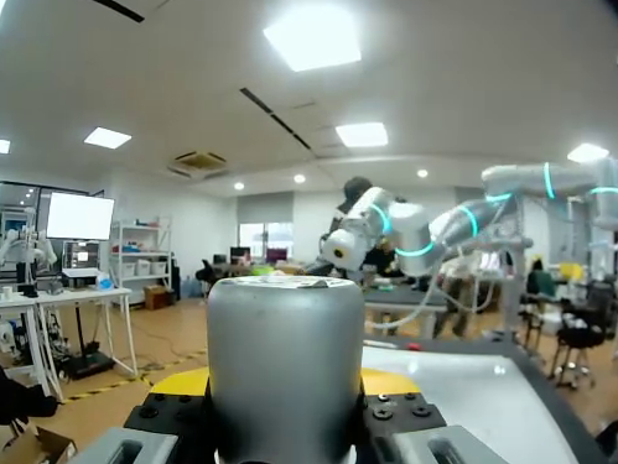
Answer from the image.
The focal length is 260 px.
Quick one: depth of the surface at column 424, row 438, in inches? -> The depth is 1.9 in.
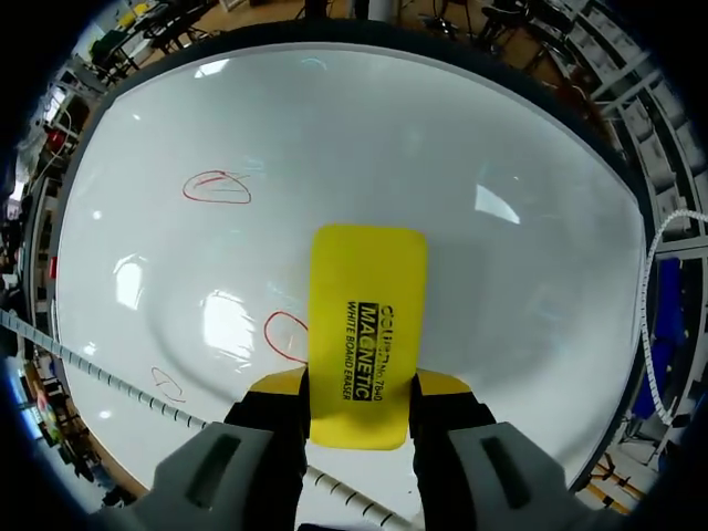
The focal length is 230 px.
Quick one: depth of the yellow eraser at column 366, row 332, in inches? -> The depth is 3.4 in.
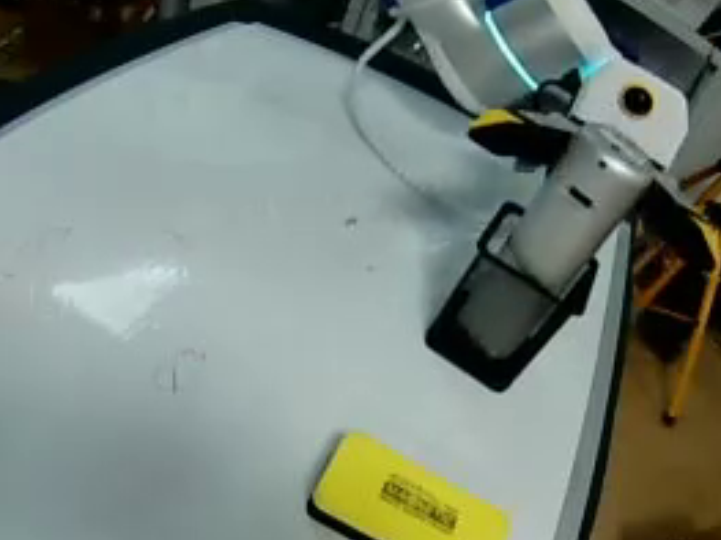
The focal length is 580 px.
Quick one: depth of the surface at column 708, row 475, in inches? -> The depth is 61.5 in.
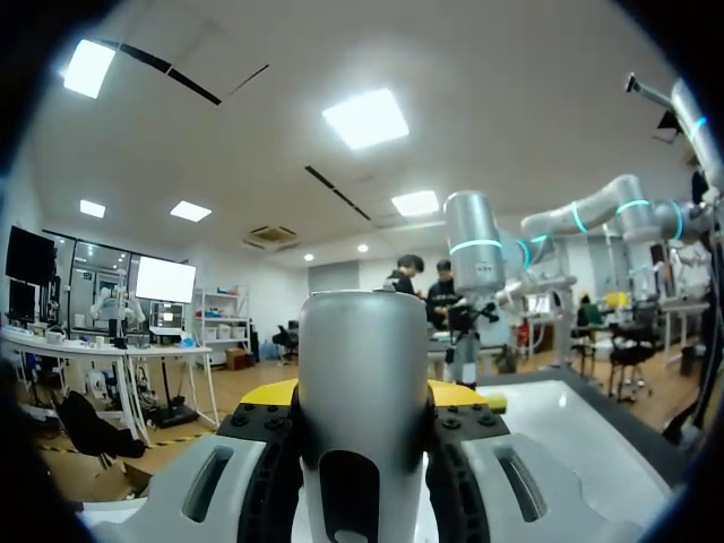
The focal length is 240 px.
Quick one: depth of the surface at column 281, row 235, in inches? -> The depth is 171.5 in.
